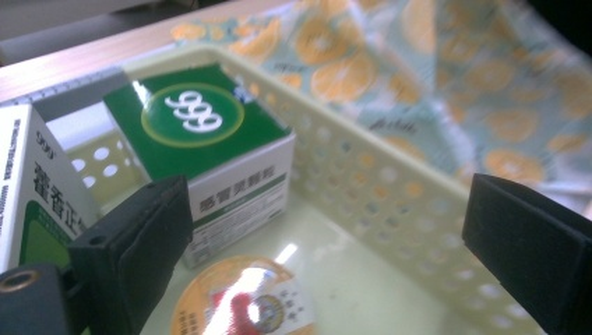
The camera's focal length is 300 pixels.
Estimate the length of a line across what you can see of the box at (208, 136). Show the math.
Actual span ≈ 11.0 cm
Endpoints: (176, 73), (254, 228)
Apparent span = √((254 − 176)² + (228 − 73)²) = 174 px
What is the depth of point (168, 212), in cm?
7.7
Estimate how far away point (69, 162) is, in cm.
16.0
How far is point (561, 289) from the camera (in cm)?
6.3
